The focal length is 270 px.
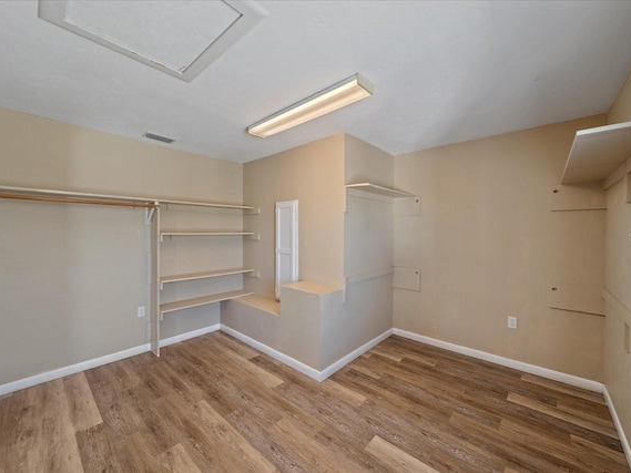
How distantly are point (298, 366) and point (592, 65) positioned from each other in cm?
324

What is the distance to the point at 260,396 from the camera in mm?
2305

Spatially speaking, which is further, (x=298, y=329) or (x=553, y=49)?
(x=298, y=329)

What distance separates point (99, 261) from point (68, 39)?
210cm

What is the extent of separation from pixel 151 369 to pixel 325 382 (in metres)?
1.79

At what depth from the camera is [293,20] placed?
1.34 meters

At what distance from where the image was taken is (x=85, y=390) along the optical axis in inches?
93.3

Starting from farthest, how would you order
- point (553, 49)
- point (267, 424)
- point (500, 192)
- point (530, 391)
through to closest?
point (500, 192) > point (530, 391) > point (267, 424) > point (553, 49)

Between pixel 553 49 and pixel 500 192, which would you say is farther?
pixel 500 192

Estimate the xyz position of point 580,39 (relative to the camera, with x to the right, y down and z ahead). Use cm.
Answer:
(144, -107, 143)

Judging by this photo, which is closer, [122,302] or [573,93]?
[573,93]

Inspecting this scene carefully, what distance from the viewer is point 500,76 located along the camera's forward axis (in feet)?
5.85

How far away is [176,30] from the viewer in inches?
54.7

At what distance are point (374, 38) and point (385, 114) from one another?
990mm

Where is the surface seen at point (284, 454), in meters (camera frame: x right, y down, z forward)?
(-0.20, 1.41, 1.71)

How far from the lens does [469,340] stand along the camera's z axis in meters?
3.01

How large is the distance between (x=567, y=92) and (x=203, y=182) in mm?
3775

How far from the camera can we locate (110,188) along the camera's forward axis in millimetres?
2853

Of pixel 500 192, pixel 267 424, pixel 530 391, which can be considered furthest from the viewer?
pixel 500 192

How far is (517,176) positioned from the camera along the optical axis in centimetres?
272

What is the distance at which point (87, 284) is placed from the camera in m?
2.71

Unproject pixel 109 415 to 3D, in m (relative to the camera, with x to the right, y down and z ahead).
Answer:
(-1.59, 1.39, 2.05)

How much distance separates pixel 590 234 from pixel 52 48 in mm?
4210
